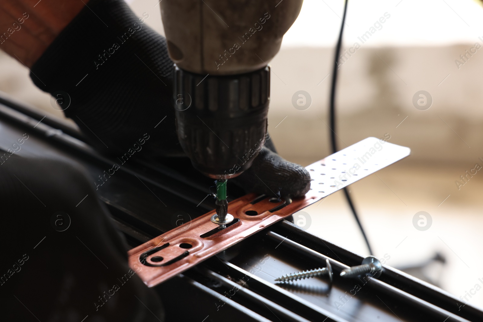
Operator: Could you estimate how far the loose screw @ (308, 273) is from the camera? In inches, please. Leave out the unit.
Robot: 11
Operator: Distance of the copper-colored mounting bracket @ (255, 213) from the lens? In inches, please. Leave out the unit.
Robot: 12
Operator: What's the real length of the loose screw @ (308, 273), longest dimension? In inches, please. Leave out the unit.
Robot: 1
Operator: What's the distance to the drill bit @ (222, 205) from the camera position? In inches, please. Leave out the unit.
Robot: 12
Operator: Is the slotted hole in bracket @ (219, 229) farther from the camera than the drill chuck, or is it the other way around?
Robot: slotted hole in bracket
